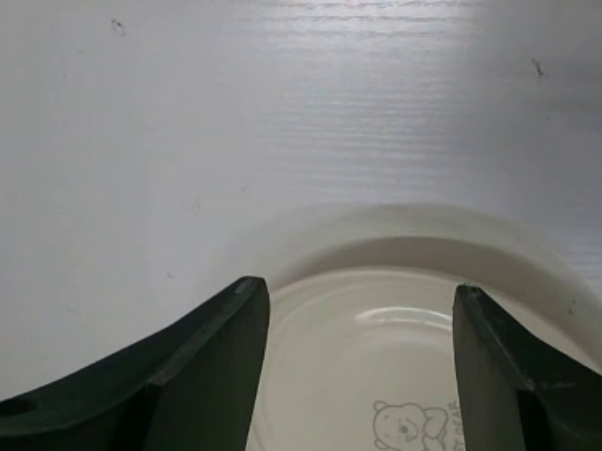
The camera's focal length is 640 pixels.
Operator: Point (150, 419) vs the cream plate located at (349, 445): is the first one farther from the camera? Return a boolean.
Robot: false
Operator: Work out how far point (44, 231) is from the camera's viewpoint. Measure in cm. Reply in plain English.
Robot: The camera is 33.9 centimetres from point (44, 231).
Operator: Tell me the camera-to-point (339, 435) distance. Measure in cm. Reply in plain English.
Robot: 32.1 centimetres or so.
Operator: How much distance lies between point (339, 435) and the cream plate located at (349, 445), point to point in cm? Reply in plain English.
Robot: Roughly 0.7 centimetres in a straight line.
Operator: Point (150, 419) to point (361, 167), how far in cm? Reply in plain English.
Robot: Around 18.6 centimetres.
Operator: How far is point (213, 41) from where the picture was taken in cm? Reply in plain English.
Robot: Roughly 25.9 centimetres.
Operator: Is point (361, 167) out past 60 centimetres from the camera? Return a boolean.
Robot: false
